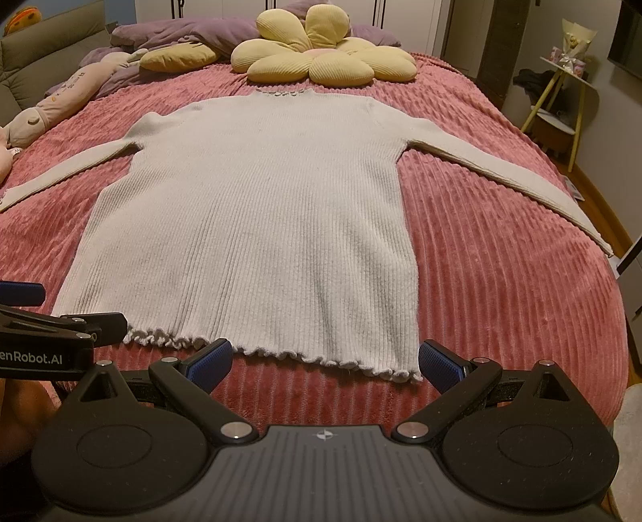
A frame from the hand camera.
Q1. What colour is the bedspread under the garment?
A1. Pinkish red.

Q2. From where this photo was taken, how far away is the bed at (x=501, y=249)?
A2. 28.2 cm

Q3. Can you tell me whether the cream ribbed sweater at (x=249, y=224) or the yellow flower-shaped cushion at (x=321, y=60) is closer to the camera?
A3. The cream ribbed sweater

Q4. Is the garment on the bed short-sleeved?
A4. No, it has long sleeves.

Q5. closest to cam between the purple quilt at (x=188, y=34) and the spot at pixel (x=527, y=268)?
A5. The spot at pixel (x=527, y=268)

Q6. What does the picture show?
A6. A gripper is in front of a pale ribbed long-sleeved top spread out on a bed, with cushions behind it.

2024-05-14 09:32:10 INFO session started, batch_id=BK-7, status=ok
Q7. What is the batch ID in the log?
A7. The batch ID in the log is BK-7.

